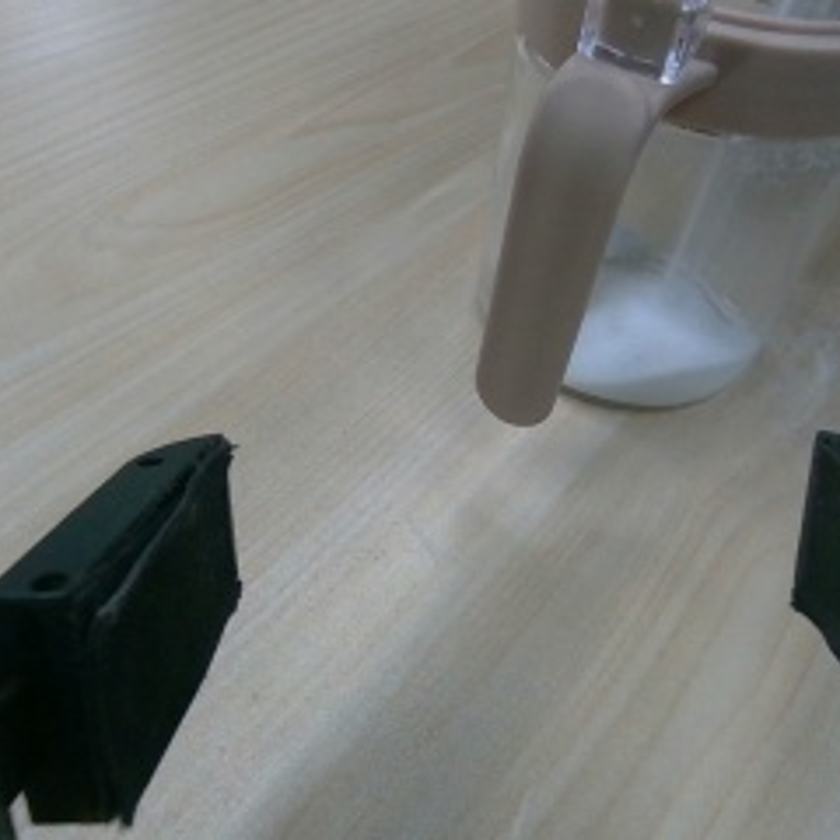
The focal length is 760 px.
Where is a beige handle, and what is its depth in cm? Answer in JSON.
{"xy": [603, 103], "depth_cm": 11.3}
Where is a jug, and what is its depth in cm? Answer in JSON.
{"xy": [698, 106], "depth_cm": 12.9}
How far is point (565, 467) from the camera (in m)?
0.180
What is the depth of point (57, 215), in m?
0.220
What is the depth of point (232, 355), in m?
0.192
